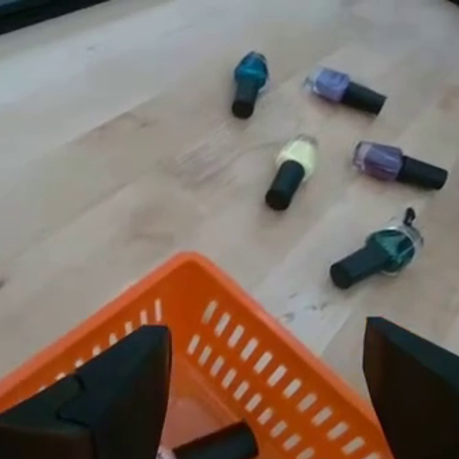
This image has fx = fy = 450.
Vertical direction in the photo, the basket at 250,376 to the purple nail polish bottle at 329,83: up.
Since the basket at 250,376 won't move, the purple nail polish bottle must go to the left in the image to meet it.
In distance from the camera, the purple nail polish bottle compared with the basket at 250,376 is farther.
